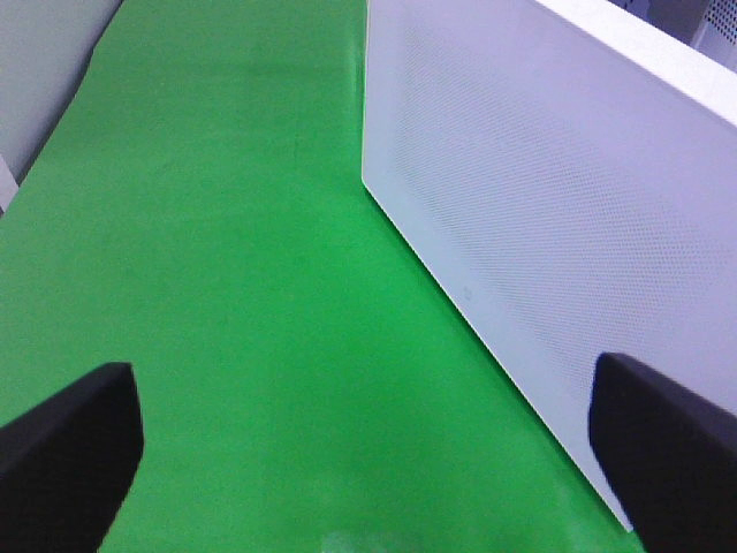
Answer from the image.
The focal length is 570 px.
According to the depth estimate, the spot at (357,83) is 0.639 m from the camera.
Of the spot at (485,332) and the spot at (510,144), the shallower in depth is the spot at (510,144).
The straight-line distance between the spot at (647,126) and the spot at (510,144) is 0.087 m.
